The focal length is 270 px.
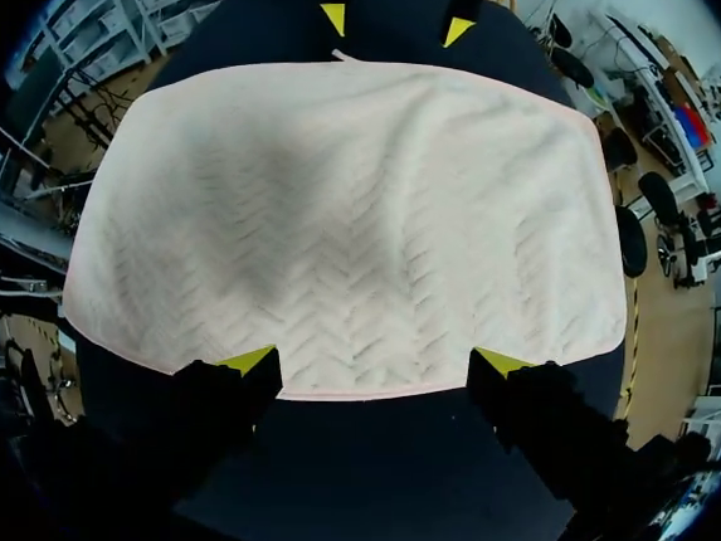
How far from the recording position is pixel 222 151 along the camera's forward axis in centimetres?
21.2

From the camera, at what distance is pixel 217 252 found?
19.7 centimetres

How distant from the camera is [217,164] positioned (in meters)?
0.21

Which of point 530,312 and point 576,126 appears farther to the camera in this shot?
point 576,126

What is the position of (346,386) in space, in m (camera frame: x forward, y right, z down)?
(0.180, -0.011, 0.084)

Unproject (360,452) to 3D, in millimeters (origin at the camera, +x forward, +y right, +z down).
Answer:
(172, -2, 142)

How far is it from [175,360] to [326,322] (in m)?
0.14

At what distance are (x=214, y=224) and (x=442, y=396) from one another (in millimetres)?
232

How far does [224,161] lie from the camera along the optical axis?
21.0 centimetres

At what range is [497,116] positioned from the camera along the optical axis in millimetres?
221

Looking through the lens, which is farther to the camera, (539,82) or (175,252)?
(539,82)

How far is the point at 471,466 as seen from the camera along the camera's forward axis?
168 mm

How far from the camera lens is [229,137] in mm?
215

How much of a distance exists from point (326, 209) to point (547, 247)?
0.662 feet

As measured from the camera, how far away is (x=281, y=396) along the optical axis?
0.18 m

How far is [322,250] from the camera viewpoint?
0.20m

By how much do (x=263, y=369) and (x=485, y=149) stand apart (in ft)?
0.82

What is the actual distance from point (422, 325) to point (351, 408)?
0.08 metres

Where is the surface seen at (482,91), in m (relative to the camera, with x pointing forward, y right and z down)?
(0.224, 0.134, -0.202)

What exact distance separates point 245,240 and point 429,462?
23.5cm

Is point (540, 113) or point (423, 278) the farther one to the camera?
point (540, 113)
